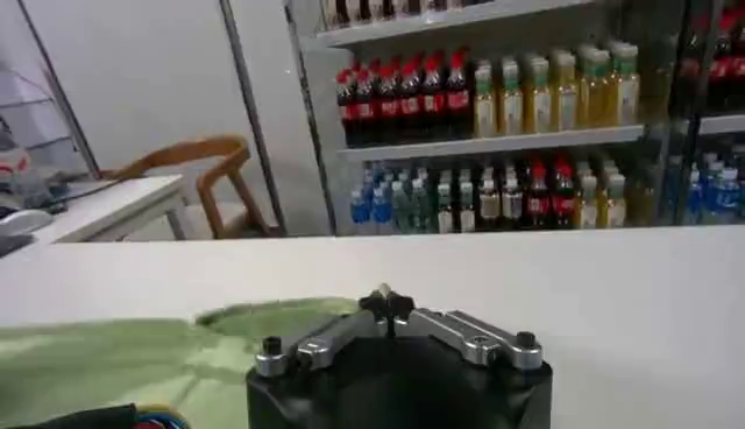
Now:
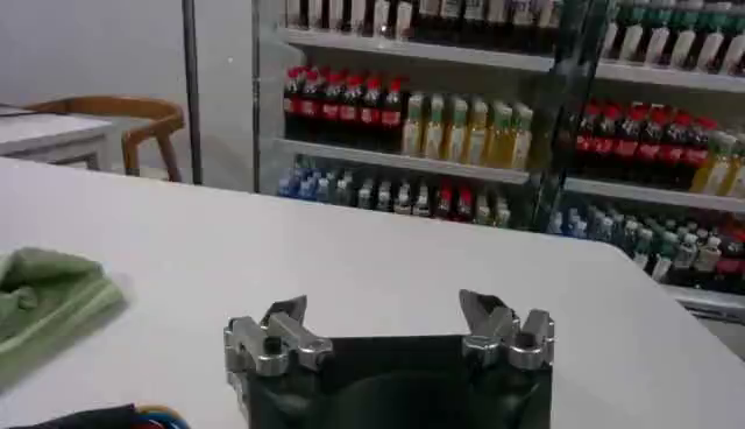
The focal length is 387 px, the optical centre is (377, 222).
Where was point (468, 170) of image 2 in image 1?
[563, 138]
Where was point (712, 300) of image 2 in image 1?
out of view
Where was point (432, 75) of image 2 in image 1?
[497, 36]
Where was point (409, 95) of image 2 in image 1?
[474, 68]
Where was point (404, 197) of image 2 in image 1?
[489, 184]
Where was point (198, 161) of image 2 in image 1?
[272, 184]
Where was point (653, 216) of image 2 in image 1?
out of view
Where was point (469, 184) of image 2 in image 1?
[566, 153]
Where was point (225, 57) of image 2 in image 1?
[276, 77]
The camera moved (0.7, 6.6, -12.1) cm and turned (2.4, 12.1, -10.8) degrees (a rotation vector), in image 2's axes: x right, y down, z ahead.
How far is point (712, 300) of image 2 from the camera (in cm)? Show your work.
Match in image 1: out of view, so can't triangulate
Depth by eye ≈ 126.2 cm
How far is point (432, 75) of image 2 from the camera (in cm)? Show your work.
Match in image 1: (497, 36)
Lens distortion: small
Without the rotation = (497, 36) rotated by (-2.4, -12.1, 10.8) degrees = (439, 80)
Disparity in x = 439 − 432 = 7 px, too small to triangulate
Depth by eye ≈ 155.2 cm
